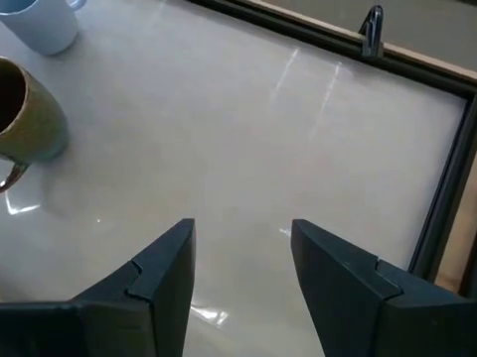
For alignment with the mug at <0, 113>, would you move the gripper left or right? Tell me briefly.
The answer is left.
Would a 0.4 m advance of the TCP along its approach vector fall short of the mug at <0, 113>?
no
